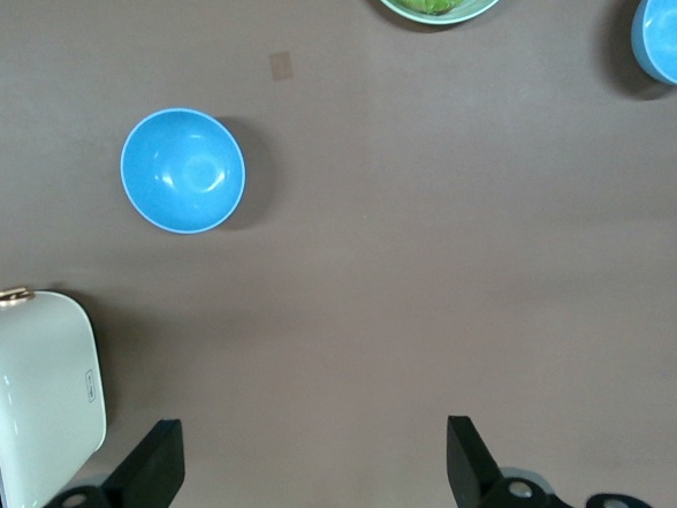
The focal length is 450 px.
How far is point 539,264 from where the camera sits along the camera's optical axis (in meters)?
0.57

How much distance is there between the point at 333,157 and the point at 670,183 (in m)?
0.43

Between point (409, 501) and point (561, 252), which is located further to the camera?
point (409, 501)

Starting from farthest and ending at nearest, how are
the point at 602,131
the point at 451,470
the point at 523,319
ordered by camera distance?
the point at 523,319 → the point at 602,131 → the point at 451,470

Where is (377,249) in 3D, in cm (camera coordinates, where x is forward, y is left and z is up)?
(56.5, -4.9, 0.6)

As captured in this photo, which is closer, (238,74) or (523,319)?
(238,74)

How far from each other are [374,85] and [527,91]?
0.600 feet

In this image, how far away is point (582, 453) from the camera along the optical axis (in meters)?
0.63

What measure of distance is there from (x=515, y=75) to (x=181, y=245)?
0.45 meters

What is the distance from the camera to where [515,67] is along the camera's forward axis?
51.9 cm

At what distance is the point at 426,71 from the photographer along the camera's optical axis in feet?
1.71

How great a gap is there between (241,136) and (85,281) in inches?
10.74

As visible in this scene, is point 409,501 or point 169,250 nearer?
point 169,250

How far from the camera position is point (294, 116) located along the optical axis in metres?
0.53

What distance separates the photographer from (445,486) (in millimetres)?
643

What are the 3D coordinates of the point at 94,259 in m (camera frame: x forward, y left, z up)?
(0.563, 0.307, -0.007)

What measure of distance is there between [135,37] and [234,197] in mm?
215

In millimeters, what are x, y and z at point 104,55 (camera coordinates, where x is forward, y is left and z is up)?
(512, 268, 227)

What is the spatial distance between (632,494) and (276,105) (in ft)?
2.46

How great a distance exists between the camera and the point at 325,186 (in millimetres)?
547

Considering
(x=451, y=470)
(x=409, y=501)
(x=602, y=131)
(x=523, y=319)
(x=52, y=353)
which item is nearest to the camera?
(x=451, y=470)

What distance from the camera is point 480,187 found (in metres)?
0.55

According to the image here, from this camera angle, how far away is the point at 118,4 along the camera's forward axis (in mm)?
501
